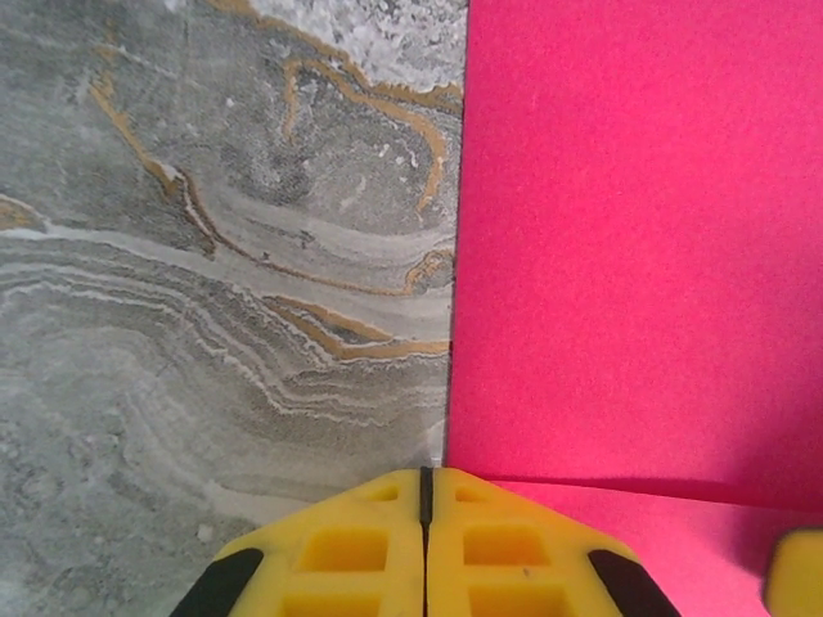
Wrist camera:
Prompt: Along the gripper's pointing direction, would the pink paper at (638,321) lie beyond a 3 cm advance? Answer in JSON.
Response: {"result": false}

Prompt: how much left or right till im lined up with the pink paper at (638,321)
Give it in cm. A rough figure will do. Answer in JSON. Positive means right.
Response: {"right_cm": 4}

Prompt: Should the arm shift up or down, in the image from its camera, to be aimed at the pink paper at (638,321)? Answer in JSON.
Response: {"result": "up"}

